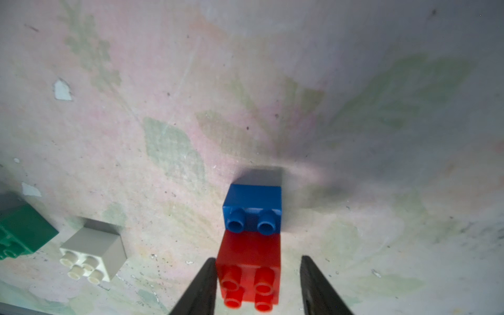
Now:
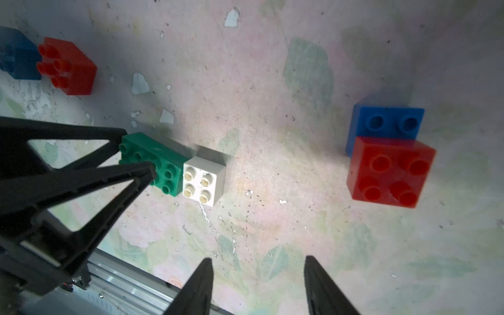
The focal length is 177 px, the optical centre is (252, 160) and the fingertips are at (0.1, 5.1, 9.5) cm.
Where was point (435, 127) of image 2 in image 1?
[308, 204]
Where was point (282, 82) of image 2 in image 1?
[149, 160]
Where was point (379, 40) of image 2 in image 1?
[238, 126]
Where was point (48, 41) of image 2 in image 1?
out of view
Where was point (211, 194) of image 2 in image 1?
[103, 273]
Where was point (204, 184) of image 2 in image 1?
[91, 265]
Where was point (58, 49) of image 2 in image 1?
out of view
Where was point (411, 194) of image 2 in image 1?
[265, 305]
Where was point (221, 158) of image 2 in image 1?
[112, 228]
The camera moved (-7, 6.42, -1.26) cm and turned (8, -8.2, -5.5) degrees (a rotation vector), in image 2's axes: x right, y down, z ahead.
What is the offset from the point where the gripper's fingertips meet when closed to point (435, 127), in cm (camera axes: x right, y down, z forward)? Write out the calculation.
Match in image 1: (308, 204)
Lens distortion: small
Corrected for the turn = (308, 204) rotated by (-8, 8.2, 5.5) degrees = (335, 242)
Disparity in y = 242 - 127 = 115 px
Pixels from centre = 242 - 160 = 82 px
Depth = (focal length * move down - pixels from centre * move ahead) / disparity = (177 * 6.42 - 82 * (-1.26)) / 115 = (1136.34 - (-103.32)) / 115 = 1239.66 / 115 = 10.8 cm
Right of the camera = (x - centre x) * depth / focal length = (435 - 252) * 10.8 / 177 = 11.2 cm
Down from the camera = (y - centre y) * depth / focal length = (127 - 160) * 10.8 / 177 = -2.0 cm
From the fingertips = (right, down, depth) - fingertips = (11.2, -2.0, 10.8) - (0.1, 5.1, 9.5) = (11.1, -7.1, 1.3) cm
If I closed now, would that point be between the fingertips? no
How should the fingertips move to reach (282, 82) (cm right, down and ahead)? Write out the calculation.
Match in image 1: (149, 160)
Lens distortion: small
Corrected for the turn = (149, 160) rotated by (-8, 8.2, 5.5) degrees = (179, 176)
Disparity in x = 179 - 282 = -103 px
Pixels from centre = 179 - 252 = -73 px
Depth = (focal length * move right - pixels from centre * move ahead) / disparity = (177 * (-7) - (-73) * (-1.26)) / (-103) = (-1239 - 91.98) / (-103) = -1330.98 / (-103) = 12.9 cm
Right of the camera: about 2.1 cm
Down from the camera: about -5.4 cm
From the fingertips = (right, down, depth) - fingertips = (2.1, -5.4, 12.9) - (0.1, 5.1, 9.5) = (2.0, -10.5, 3.4) cm
If I closed now, would that point be between the fingertips? no
